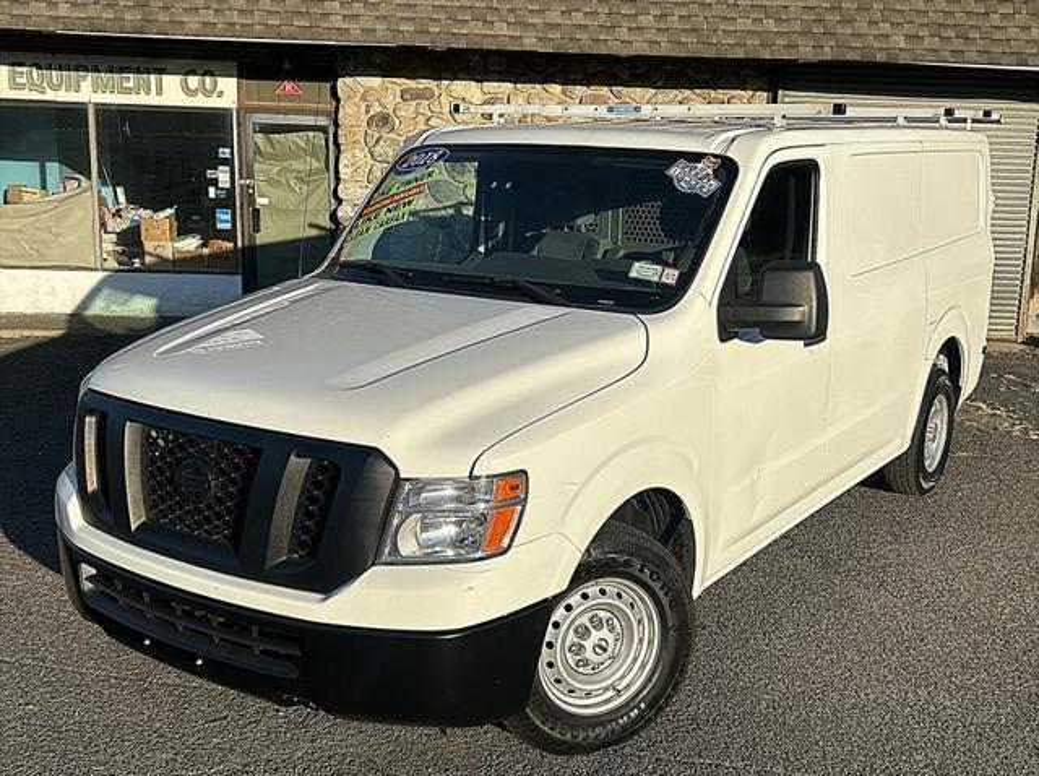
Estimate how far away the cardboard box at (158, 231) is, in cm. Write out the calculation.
Edge pixels: (140, 229), (175, 229)
Real span: about 37.2 cm
Span in pixels = 175 - 140 = 35 px
Focal length: about 1160 px
Distance from the camera = focal length * real span / span in pixels = 1160 * 37.2 / 35 = 1232.9 cm
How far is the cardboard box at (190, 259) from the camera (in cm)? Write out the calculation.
Edge pixels: (174, 259), (206, 259)
Real span: about 34.4 cm
Span in pixels = 206 - 174 = 32 px
Distance from the camera = focal length * real span / span in pixels = 1160 * 34.4 / 32 = 1247.0 cm
